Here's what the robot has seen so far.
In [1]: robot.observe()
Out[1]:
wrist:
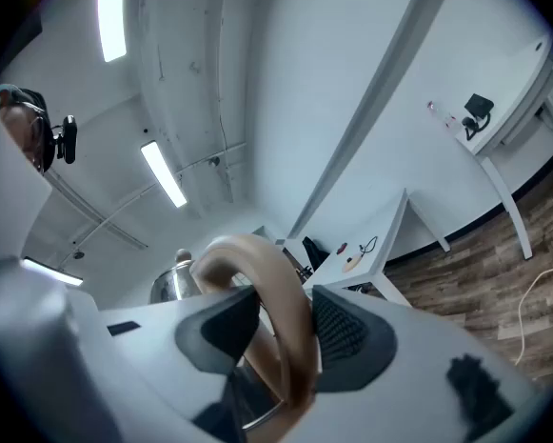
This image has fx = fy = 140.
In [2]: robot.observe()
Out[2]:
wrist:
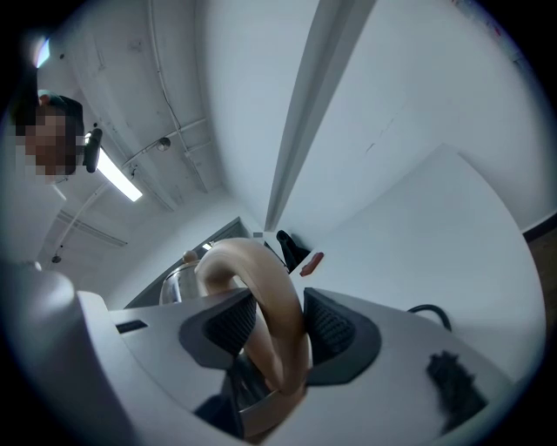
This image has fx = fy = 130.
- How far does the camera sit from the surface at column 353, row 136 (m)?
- Approx. 0.63 m
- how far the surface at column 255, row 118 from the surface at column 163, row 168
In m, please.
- Approx. 2.13 m
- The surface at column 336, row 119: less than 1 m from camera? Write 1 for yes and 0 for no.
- 1
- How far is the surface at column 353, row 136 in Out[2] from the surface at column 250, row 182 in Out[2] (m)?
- Approx. 1.41 m
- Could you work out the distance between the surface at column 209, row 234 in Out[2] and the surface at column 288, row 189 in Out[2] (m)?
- Approx. 2.05 m
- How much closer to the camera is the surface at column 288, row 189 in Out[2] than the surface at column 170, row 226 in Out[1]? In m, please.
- 1.74 m
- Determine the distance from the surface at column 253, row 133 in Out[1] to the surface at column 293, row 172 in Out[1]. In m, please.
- Approx. 1.00 m
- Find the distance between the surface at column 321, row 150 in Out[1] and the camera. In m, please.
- Approx. 1.39 m
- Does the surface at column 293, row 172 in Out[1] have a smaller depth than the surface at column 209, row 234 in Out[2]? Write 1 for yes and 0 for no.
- 1
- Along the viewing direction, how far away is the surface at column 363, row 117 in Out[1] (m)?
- Approx. 0.97 m
